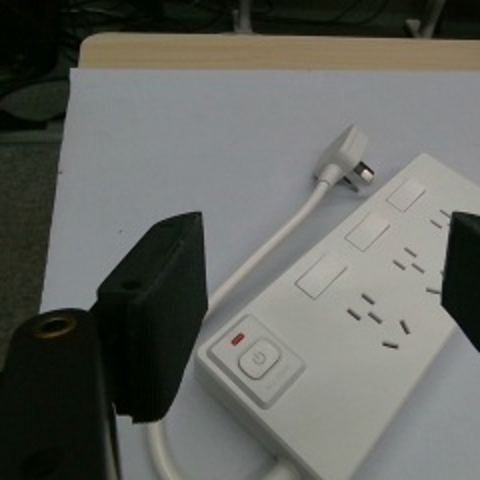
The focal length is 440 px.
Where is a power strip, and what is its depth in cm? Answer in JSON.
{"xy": [315, 365], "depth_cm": 20.2}
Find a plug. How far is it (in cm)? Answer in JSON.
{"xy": [341, 167], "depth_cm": 28.9}
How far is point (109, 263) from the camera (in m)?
0.248
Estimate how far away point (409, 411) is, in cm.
22.1
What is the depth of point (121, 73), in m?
0.357
